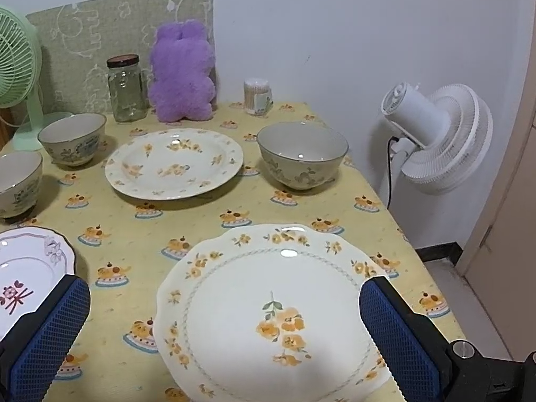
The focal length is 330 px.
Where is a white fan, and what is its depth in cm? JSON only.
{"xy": [448, 127], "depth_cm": 61.0}
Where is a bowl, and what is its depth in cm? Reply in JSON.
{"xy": [292, 163], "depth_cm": 39.2}
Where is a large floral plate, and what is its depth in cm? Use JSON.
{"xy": [259, 330], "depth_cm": 26.7}
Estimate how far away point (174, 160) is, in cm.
52.5
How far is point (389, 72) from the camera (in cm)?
74.9
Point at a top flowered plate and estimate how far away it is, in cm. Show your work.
Location: (177, 163)
Endpoints: (105, 171), (242, 157)
Apparent size = sqrt((242 - 105)^2 + (171 - 157)^2) = 138 px
Real size ≈ 20.1 cm
Depth = focal length * real size / apparent size = 330 * 20.1 / 138 = 48.1 cm
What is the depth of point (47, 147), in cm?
47.4
